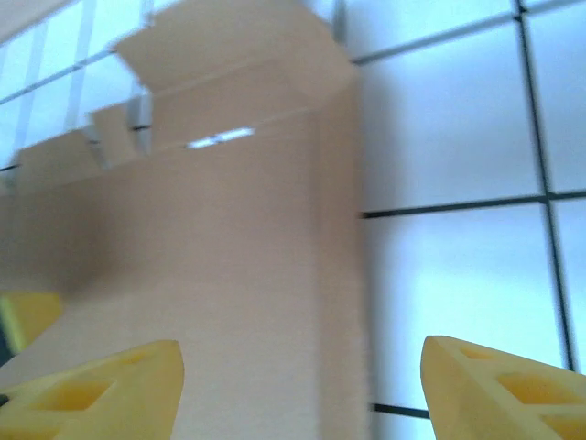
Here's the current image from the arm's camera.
How far back from the lens is the white tiled table near (x=458, y=137)?
(1) 1.352 m (2) 0.702 m (3) 0.365 m (4) 0.190 m
-> 4
the depth at the plain brown die-cut paper box near (x=211, y=266)?
(1) 0.494 m (2) 0.064 m (3) 0.250 m (4) 0.126 m
-> 3
How far away from the viewer does the spot at pixel (x=417, y=264) sit?
(1) 0.186 m (2) 0.293 m
-> 1
How far back from the lens is the spot at pixel (x=59, y=340)?
(1) 0.184 m (2) 0.312 m (3) 0.109 m (4) 0.064 m
-> 2
